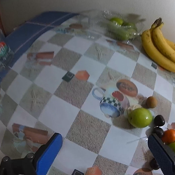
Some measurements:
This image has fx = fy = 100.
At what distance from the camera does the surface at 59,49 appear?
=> Around 268 millimetres
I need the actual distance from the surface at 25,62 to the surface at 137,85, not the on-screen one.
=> Around 304 millimetres
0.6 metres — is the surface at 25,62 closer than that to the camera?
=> Yes
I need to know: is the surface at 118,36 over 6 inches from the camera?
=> Yes
